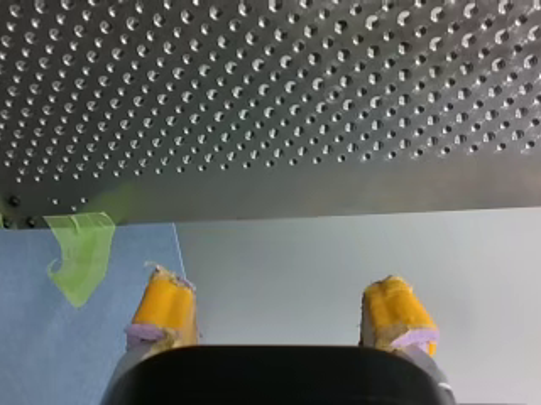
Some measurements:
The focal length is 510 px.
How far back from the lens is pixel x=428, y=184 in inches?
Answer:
about 16.6 inches
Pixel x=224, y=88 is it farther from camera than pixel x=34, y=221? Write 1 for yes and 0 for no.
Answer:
0
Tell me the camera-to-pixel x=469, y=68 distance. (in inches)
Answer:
about 13.7 inches
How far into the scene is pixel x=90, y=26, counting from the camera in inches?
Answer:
about 14.2 inches
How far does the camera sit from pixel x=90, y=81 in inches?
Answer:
about 15.4 inches
